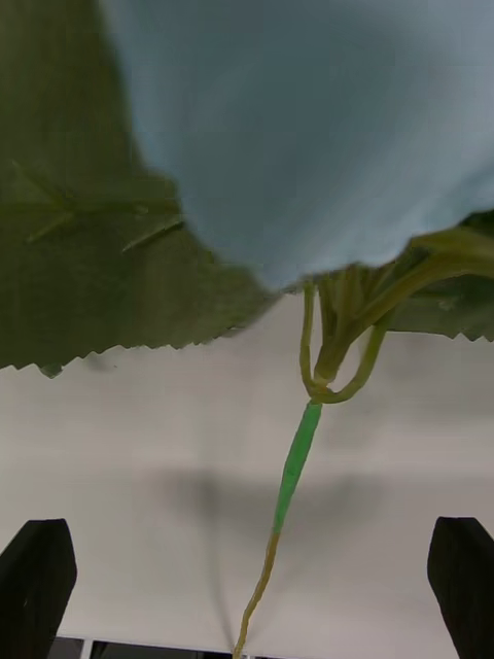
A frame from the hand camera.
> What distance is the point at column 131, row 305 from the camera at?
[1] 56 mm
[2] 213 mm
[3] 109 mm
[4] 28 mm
3
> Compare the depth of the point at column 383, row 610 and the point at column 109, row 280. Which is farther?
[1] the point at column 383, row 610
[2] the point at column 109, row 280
1
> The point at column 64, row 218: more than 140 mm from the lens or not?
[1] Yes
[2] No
2
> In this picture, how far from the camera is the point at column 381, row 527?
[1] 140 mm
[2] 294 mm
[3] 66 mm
1
